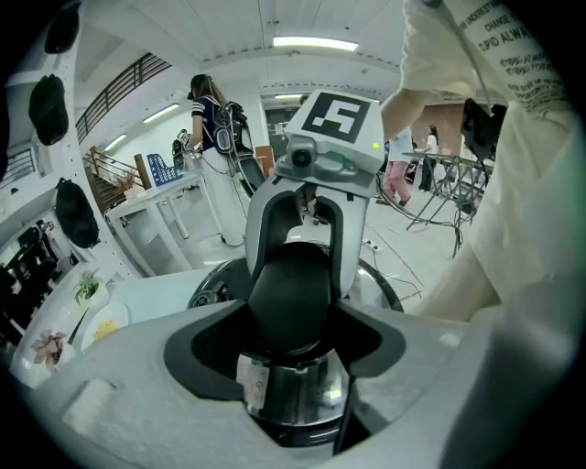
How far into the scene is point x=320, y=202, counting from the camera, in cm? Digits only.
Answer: 12.9
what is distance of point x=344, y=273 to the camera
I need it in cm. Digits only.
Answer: 10.5
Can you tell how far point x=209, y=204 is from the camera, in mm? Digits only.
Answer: 1463
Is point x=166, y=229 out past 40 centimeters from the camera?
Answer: yes
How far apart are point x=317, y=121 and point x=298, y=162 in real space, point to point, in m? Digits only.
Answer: 0.044
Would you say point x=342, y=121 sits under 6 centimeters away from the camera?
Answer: no
